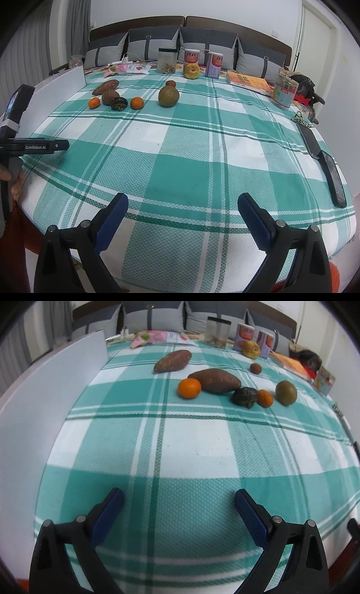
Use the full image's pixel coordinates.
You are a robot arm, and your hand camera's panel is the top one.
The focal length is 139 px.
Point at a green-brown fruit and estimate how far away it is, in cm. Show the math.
Location: (169, 96)
Edge pixels: (157, 96), (179, 96)
Size in the image = 179 - 157 = 22 px
Actual size ≈ 4.8 cm
Distance from the camera = focal length · actual size / size in the image = 139 · 4.8 / 22 = 30.3 cm
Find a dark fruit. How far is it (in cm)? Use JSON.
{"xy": [119, 103], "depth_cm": 27.2}
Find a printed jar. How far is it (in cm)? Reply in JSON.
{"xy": [285, 90], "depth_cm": 36.0}
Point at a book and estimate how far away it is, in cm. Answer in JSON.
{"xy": [248, 82], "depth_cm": 49.3}
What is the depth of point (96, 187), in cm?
15.3
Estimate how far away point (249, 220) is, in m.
0.085
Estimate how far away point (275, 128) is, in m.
0.290
